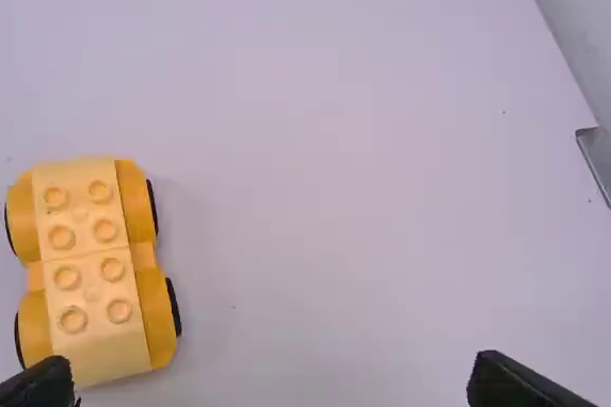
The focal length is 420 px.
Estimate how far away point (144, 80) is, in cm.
23.2
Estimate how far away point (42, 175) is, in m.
0.165
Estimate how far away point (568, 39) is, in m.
0.351
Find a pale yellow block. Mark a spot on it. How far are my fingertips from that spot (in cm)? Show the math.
Where the fingertips would meet: pixel (274, 377), depth ≈ 9.5 cm
Pale yellow block: pixel (93, 299), depth ≈ 15.4 cm
Ahead = object depth − fingertip depth = 15.4 − 9.5 = 5.9 cm
Right of the fingertips ≈ -6.6 cm
Down from the fingertips ≈ -0.7 cm
Straight-line distance = √(ahead² + right² + down²) = √(5.9² + (-6.6)² + (-0.7)²) = 8.9 cm
